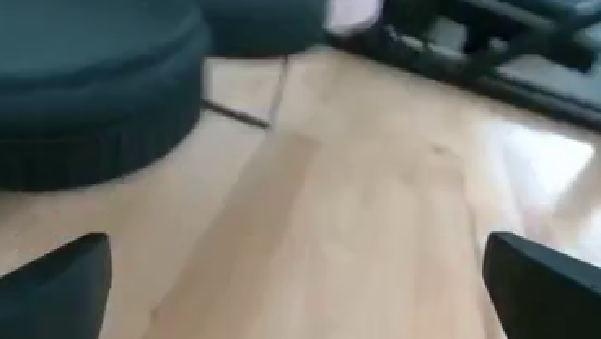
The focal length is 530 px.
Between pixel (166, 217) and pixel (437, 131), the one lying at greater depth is pixel (437, 131).
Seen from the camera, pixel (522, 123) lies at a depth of 68 centimeters.
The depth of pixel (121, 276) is 30 centimeters.
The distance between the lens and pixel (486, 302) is 37 centimeters.
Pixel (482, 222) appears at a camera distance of 46 centimeters.
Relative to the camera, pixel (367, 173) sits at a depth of 47 centimeters.
